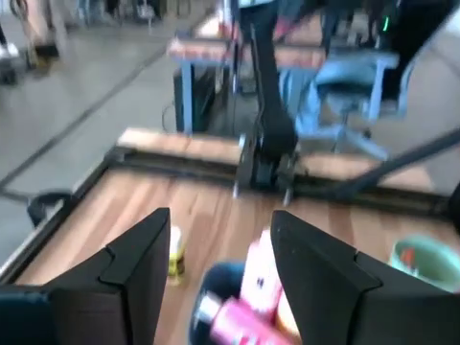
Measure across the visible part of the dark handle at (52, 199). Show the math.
Real span ≈ 9.2 cm
Endpoints: (29, 216), (66, 190)
Span in the image = √((66 - 29)² + (216 - 190)²) = 45 px
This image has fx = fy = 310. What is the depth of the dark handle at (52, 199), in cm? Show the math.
Distance = focal length × real span / span in the image = 310 × 9.2 / 45 = 63.4 cm
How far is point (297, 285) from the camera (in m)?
0.085
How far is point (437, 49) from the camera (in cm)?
418.5
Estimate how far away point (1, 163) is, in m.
2.214
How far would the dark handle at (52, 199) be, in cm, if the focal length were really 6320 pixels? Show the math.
Distance = focal length × real span / span in the image = 6320 × 9.2 / 45 = 1292.1 cm
